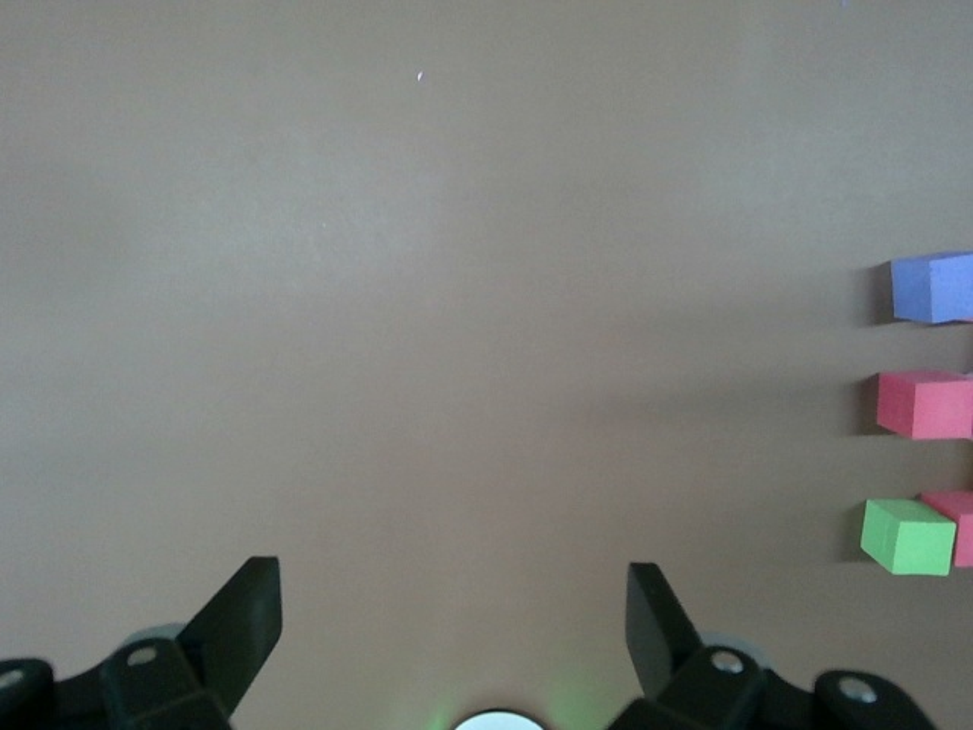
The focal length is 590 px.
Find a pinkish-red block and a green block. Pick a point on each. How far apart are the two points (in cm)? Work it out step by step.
Pinkish-red block: pixel (923, 403), depth ≈ 58.7 cm
Green block: pixel (906, 536), depth ≈ 61.3 cm
Difference across the image ≈ 14.0 cm
Depth difference = 61.3 − 58.7 = 2.6 cm
Distance = √(difference across the image² + depth difference²) = √(14.0² + 2.6²) = 14.2 cm
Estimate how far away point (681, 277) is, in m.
0.626
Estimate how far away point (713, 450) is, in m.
0.662
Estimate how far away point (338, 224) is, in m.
0.626
